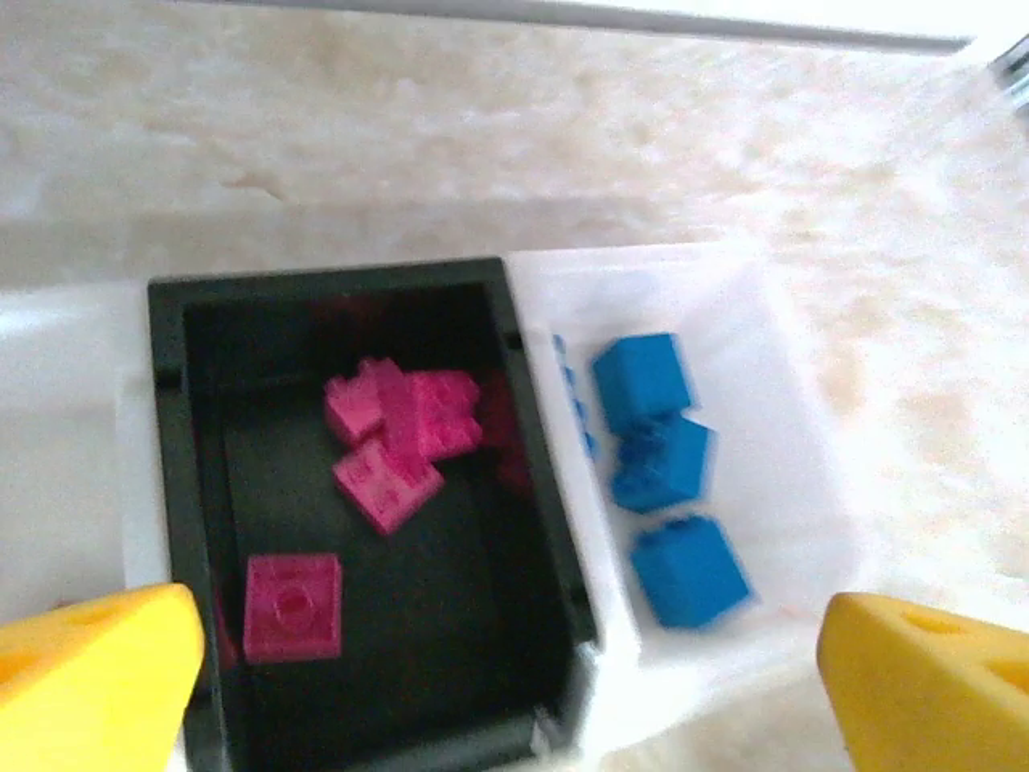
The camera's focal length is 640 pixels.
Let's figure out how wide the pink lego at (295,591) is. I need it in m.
0.032 meters
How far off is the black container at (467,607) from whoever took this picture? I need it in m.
0.265 meters
